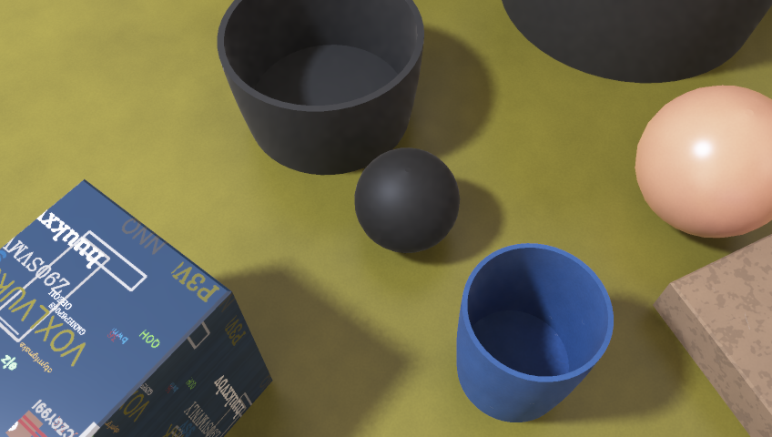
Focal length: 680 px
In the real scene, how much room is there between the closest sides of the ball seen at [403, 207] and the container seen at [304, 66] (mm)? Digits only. 12
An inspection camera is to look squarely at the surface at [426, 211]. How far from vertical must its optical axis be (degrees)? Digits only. 49
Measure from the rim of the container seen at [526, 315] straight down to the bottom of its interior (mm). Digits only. 43
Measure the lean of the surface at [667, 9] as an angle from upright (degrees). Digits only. 2
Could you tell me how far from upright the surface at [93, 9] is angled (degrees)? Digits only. 90
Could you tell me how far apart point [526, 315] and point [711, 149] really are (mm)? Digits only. 85
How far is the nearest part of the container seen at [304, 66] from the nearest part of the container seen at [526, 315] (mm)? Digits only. 77
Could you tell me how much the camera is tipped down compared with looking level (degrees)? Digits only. 58
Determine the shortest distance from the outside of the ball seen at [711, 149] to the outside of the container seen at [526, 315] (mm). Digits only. 56
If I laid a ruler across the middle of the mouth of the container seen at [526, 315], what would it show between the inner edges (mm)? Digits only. 41
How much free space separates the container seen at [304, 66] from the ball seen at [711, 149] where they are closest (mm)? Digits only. 89
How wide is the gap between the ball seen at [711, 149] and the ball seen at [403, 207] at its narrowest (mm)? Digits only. 68
